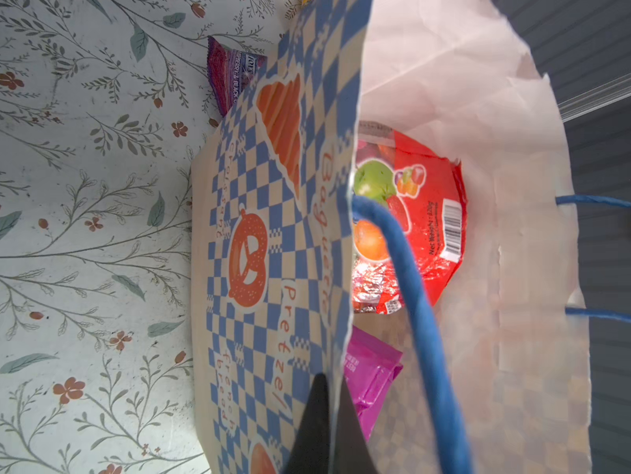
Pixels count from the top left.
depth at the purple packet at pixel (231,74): 30.8 centimetres.
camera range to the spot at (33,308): 23.0 centimetres.
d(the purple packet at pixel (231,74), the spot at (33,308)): 27.8 centimetres.
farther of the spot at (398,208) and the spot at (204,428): The spot at (204,428).
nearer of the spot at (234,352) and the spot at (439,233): The spot at (234,352).
